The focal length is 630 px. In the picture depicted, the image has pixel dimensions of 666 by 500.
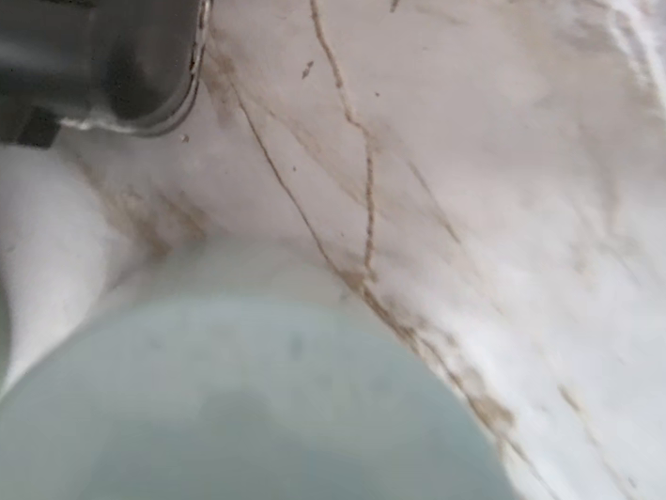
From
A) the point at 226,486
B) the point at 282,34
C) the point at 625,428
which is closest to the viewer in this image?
the point at 226,486

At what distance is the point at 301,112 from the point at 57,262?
7.3cm

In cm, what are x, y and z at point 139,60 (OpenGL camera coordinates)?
(-3.1, 2.8, -9.6)

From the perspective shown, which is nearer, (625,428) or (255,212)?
(255,212)

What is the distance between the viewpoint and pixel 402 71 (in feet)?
0.538

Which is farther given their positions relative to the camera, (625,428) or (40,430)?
(625,428)

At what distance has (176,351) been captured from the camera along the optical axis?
78mm

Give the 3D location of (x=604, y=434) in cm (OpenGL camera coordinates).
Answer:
(6.8, -4.4, -18.4)

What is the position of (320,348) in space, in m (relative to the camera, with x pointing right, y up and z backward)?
(-0.002, -0.011, -0.081)

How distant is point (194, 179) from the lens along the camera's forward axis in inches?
6.24

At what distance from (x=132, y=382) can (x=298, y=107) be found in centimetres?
9.9

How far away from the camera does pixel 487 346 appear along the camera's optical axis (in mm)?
176

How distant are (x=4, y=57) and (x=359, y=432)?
0.246 ft

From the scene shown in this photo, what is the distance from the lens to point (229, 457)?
0.247 feet

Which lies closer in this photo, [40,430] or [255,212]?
[40,430]

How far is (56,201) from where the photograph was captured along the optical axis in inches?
6.04

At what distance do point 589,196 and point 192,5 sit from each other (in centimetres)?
11.8

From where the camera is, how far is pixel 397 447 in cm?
8.0

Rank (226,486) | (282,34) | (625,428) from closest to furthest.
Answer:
(226,486)
(282,34)
(625,428)

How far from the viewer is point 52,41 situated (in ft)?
0.301

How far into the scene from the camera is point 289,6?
15.7cm

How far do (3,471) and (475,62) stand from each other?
0.455ft

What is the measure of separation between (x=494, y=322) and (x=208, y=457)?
0.115 m
